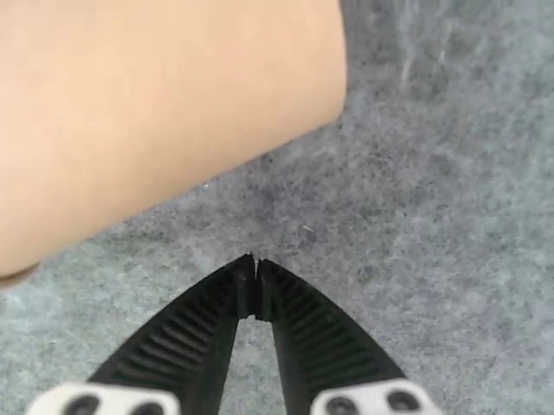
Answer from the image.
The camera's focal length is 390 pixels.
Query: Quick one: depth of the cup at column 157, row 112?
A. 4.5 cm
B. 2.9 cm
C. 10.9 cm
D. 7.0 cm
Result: D
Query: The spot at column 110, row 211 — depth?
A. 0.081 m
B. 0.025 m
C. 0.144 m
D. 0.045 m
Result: A
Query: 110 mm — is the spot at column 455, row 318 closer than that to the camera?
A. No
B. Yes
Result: A
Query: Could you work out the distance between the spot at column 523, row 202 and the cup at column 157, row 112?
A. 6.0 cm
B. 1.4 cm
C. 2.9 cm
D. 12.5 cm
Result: D
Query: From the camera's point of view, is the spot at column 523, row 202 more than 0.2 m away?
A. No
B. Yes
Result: A
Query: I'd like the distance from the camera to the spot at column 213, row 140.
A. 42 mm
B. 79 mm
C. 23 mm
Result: B
